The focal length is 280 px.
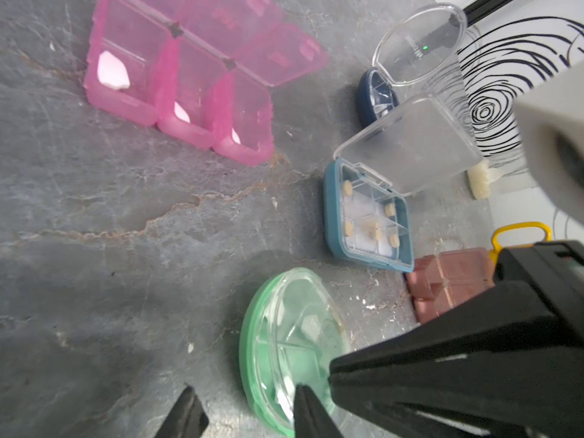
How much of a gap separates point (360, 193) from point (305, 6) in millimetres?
155

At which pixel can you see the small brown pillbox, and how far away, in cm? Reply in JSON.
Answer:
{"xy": [448, 280], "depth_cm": 30.5}

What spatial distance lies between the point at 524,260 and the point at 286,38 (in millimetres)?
127

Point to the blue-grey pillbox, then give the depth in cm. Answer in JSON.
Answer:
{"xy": [369, 222], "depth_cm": 24.9}

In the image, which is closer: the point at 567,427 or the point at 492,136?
the point at 567,427

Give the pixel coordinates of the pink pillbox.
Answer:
(176, 78)

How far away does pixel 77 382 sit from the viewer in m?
0.08

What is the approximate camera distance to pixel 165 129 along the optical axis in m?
0.12

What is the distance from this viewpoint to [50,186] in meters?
0.09

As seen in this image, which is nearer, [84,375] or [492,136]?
[84,375]

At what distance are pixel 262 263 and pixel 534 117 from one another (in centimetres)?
11.8

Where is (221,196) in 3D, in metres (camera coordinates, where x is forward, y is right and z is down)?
(0.147, -0.038, -0.011)

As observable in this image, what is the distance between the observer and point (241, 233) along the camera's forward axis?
0.498 feet

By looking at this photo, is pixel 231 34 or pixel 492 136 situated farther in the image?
pixel 492 136

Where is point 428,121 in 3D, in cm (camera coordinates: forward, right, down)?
(19.7, 8.2, -5.6)

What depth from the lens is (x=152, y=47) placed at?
0.13 metres

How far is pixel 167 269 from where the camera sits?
116 millimetres

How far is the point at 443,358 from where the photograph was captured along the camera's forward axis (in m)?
0.12

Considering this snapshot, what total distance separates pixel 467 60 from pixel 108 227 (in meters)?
0.89

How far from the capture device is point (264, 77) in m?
0.15
